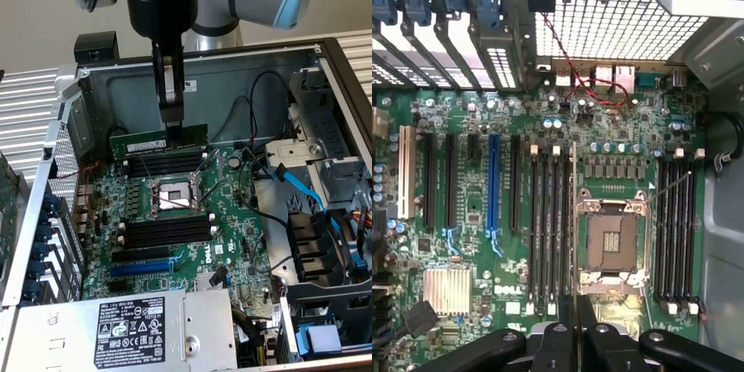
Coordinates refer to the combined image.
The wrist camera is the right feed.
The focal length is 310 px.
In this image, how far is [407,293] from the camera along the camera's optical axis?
292 mm

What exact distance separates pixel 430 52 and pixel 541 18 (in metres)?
0.081

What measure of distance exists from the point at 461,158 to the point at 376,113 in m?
0.083

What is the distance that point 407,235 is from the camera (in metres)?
0.292

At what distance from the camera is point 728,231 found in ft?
0.890

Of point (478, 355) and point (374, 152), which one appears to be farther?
point (374, 152)

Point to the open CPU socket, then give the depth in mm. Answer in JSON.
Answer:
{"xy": [609, 241], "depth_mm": 300}

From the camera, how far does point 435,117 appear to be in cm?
29.2

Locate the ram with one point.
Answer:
[571, 209]

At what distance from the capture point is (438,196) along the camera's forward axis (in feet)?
0.961

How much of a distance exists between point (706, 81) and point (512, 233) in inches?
8.48

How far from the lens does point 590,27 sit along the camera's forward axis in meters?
0.207

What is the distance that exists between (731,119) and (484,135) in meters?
0.219

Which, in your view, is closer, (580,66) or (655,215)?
(580,66)

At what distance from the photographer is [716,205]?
11.46 inches

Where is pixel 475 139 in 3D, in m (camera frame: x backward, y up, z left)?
(-0.286, 0.044, 0.077)

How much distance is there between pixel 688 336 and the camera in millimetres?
306

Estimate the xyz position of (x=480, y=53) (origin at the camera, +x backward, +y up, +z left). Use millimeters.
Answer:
(-206, 90, 53)

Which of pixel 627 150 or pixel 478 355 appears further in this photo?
pixel 627 150
